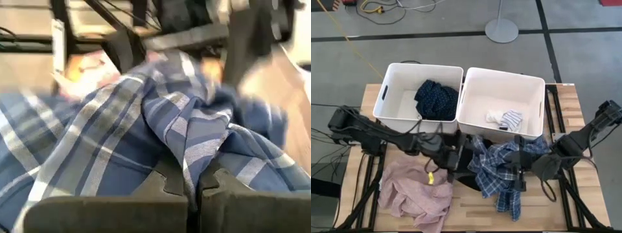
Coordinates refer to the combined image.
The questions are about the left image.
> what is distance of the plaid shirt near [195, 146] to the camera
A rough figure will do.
9 cm
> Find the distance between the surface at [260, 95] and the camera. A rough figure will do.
38 cm
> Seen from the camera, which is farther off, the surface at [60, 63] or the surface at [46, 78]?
the surface at [46, 78]
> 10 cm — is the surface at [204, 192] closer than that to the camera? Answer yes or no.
yes
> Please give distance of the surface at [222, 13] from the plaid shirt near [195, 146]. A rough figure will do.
16 cm
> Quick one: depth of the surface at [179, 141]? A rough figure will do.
9 cm
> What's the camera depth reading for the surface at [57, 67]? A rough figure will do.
57 cm
